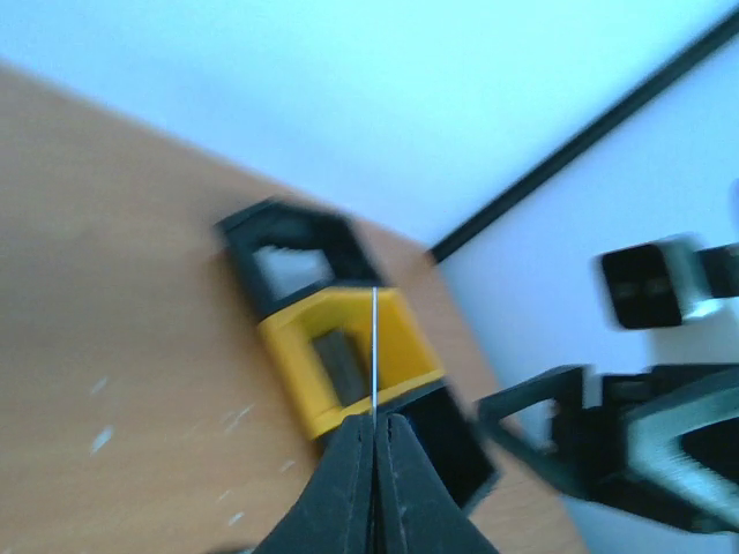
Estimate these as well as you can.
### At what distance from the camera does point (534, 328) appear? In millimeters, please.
About 855 millimetres

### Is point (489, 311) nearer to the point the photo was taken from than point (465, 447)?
No

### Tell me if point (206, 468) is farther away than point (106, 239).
No

